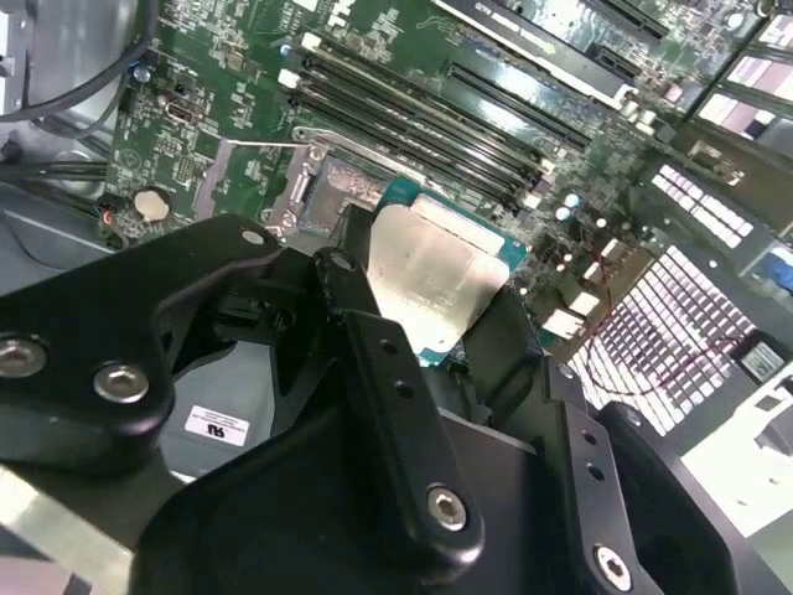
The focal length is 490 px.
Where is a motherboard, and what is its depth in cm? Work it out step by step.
Location: (276, 112)
Edge pixels: (114, 143), (668, 143)
Size in the image = 668 - 114 = 554 px
Actual size ≈ 29.4 cm
Depth = focal length * actual size / size in the image = 490 * 29.4 / 554 = 26.0 cm
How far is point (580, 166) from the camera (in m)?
0.29
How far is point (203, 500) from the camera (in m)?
0.06
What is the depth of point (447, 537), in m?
0.06
